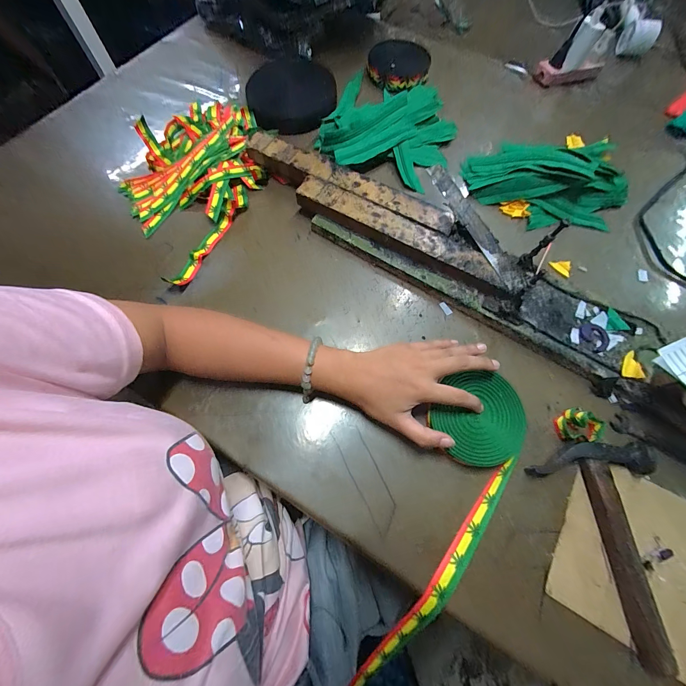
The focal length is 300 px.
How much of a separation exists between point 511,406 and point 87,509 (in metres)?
0.365

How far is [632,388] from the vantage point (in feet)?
1.157

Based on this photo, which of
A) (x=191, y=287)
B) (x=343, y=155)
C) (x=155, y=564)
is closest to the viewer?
(x=155, y=564)

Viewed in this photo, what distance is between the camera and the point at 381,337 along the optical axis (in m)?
0.382

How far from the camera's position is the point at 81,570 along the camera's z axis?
15.1 centimetres

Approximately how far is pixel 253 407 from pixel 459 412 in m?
0.231

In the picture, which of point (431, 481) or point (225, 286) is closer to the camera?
point (431, 481)

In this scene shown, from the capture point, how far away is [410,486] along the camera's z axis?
1.056 ft

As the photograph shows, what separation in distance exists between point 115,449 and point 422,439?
248 mm

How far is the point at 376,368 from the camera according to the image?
0.309m

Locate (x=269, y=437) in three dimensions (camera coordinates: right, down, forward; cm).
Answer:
(-8.1, 10.4, 33.4)

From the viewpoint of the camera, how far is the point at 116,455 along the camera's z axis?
186mm

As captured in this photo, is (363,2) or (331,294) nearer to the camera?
(331,294)

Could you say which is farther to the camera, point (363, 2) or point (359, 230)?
point (363, 2)

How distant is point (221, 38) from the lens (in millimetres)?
632

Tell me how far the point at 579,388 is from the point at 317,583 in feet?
1.289

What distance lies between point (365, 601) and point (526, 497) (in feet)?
0.838

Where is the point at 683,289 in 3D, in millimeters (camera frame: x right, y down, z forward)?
(470, -73, 418)

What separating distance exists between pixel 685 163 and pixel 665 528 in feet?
1.965

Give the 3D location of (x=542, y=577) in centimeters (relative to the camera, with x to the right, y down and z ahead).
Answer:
(19.2, 22.6, 29.2)

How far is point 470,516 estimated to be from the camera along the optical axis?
0.308 metres

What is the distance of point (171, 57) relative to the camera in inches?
23.41

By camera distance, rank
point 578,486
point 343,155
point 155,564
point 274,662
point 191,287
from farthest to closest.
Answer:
point 343,155
point 191,287
point 578,486
point 274,662
point 155,564
